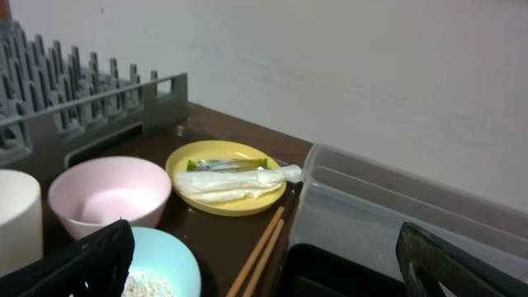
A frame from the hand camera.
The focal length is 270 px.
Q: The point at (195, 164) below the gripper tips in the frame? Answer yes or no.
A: No.
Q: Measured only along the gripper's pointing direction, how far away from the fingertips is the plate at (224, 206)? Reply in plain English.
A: Moving straight along its axis, the tool tip reaches the level of the plate at (224, 206) after 23.7 cm.
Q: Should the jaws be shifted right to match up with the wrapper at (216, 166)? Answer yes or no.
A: no
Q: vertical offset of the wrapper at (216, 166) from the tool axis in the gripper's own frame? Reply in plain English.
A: The up/down offset of the wrapper at (216, 166) from the tool axis, in gripper coordinates, is 13.4 cm down.
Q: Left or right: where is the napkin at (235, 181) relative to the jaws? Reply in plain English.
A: The side of the gripper that the napkin at (235, 181) is on is the left.
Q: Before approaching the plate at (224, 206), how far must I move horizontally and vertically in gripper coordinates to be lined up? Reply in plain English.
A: To center the plate at (224, 206) on the tool axis, the gripper moves 5.3 cm left and 16.2 cm down.
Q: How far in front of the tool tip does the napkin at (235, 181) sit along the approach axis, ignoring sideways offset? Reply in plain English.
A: For the fingertips to be even with the napkin at (235, 181), the arm must advance 26.3 cm.
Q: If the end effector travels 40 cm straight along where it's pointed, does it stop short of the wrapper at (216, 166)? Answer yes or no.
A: no
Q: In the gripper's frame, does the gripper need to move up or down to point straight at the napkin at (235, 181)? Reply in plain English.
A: For pointing at the napkin at (235, 181), the required vertical shift in the gripper's own frame is down.
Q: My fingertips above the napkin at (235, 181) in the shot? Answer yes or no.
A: No.
